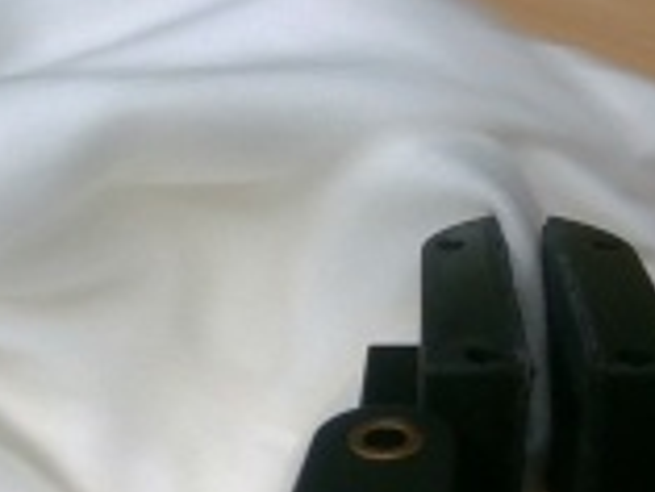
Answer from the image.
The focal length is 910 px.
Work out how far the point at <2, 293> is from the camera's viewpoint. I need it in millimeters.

Roughly 168mm from the viewpoint.

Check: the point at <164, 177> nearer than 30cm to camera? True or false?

true

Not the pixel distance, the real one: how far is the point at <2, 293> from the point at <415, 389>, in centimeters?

My estimate is 10.5cm.

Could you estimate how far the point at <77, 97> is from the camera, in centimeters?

Approximately 16.9cm.

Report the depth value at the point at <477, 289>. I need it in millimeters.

About 87mm from the camera.

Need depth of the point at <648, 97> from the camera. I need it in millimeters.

Close to 234mm.

